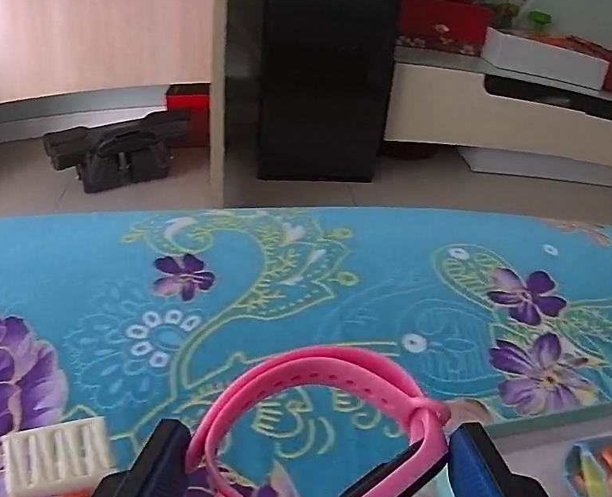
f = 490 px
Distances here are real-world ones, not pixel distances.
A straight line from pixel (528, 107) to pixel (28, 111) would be 158.2 centimeters long.
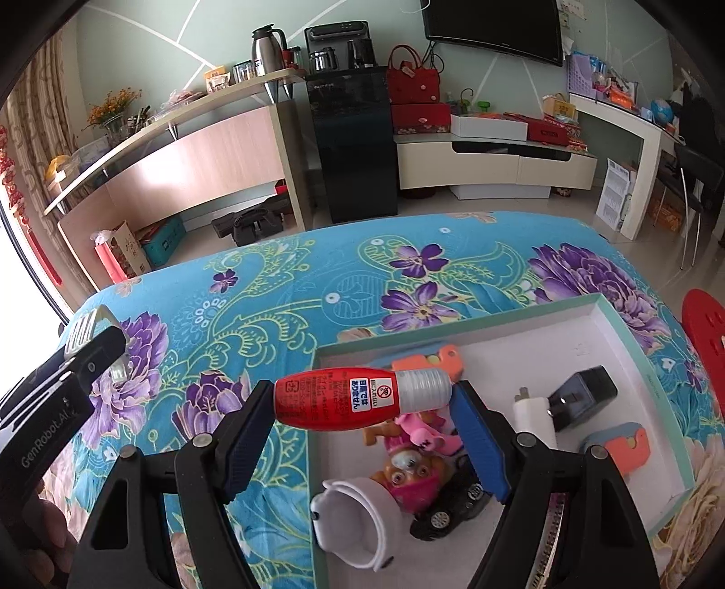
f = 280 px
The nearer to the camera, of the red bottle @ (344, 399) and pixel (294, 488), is the red bottle @ (344, 399).
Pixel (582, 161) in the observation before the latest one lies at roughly 141.0 centimeters from the camera.
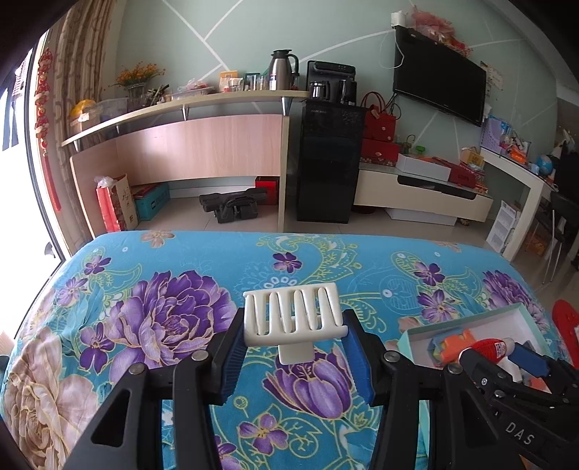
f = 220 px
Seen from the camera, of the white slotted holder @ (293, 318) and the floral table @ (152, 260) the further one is the floral table.
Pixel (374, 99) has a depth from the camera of 115.2 centimeters.
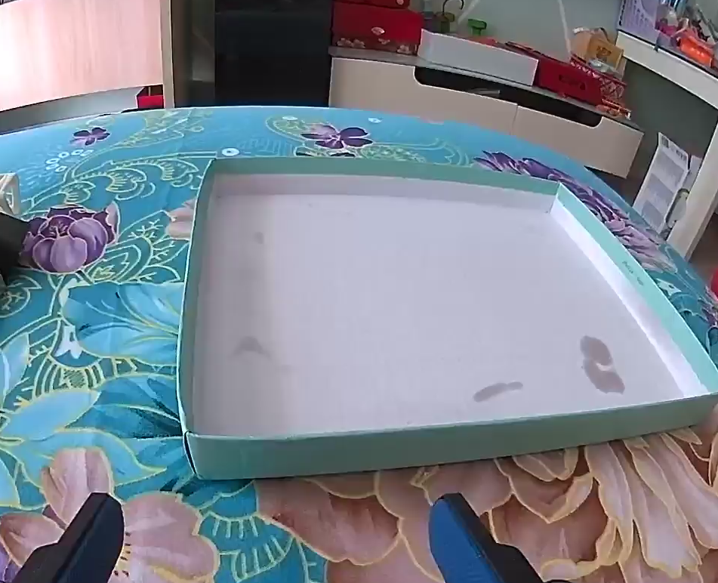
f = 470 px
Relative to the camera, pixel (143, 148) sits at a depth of 38.1 centimeters.
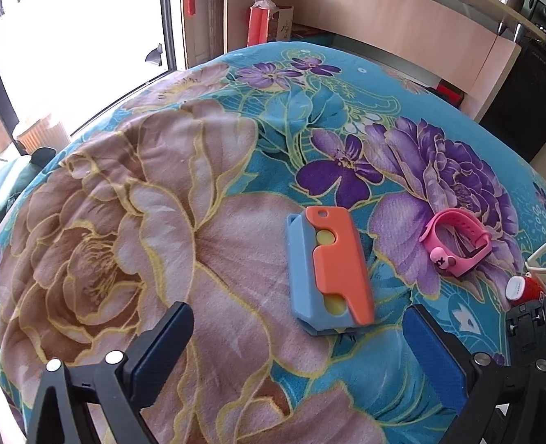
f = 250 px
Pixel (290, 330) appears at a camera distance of 12.0 centimeters.
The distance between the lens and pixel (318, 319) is 10.9 centimeters.
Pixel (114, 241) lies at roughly 13.5 centimeters from the camera.
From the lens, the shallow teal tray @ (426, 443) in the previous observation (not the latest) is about 16.4 centimeters away.
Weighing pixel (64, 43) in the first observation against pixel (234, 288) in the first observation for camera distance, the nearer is pixel (234, 288) in the first observation.
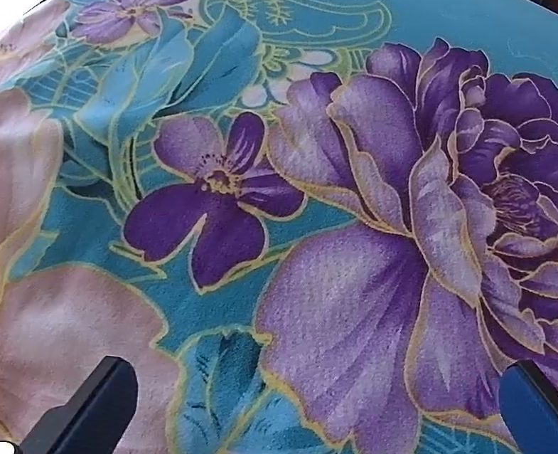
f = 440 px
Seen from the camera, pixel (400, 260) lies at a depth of 15.0 centimeters.
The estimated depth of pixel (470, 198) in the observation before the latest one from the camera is 18.1 centimeters.
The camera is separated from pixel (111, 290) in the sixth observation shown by 14.5 centimeters.
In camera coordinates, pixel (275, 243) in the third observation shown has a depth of 37.5 centimeters.
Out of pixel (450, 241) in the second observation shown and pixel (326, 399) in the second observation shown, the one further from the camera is pixel (450, 241) in the second observation shown.
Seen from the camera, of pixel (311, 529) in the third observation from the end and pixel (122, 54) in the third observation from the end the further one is pixel (122, 54) in the third observation from the end.
